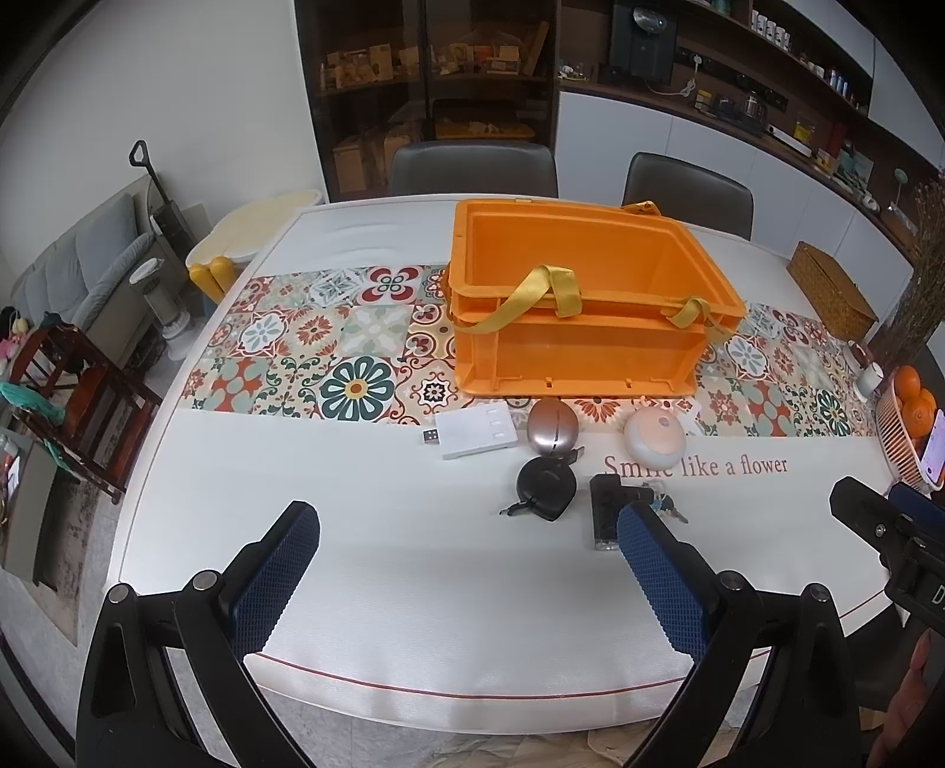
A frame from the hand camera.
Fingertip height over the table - 199 millimeters
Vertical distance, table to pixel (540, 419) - 28 millimeters
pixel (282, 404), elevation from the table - 0 millimeters
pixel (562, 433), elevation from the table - 27 millimeters
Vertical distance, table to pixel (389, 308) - 0 millimeters
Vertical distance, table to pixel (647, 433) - 31 millimeters
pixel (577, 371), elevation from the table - 32 millimeters
